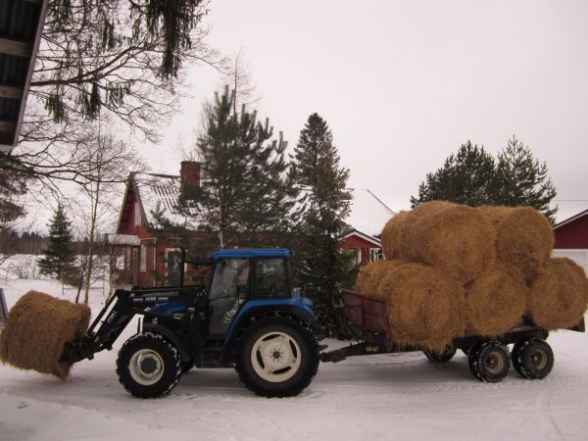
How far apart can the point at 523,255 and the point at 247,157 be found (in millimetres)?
6730

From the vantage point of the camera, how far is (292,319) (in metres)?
6.70

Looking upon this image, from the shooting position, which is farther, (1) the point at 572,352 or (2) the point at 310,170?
(2) the point at 310,170

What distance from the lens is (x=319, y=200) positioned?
11.0 m

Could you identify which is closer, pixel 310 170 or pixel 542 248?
pixel 542 248

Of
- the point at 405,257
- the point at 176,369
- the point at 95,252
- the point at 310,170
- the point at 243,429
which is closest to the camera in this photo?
the point at 243,429

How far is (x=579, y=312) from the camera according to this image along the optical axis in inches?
289

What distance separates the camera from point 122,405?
593 cm

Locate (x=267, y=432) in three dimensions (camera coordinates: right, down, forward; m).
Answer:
(-0.28, 2.19, 4.99)

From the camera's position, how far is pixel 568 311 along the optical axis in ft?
23.8

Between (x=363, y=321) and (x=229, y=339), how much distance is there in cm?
208

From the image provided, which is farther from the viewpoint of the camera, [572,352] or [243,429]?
[572,352]

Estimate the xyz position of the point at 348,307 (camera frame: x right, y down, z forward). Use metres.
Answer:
(0.89, 1.42, 7.91)

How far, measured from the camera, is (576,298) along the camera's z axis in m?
7.30

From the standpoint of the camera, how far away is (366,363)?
8.63 m

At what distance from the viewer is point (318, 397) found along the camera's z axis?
20.9 feet

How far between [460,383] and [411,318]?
4.85 ft

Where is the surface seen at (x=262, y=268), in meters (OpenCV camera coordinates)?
(-0.45, 0.67, 6.84)

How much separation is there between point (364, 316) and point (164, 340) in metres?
2.95

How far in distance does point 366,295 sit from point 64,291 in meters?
21.5

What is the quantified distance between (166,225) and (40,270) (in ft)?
76.0

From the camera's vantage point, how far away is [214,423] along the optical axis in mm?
5250

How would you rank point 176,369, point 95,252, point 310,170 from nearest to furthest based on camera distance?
point 176,369, point 310,170, point 95,252
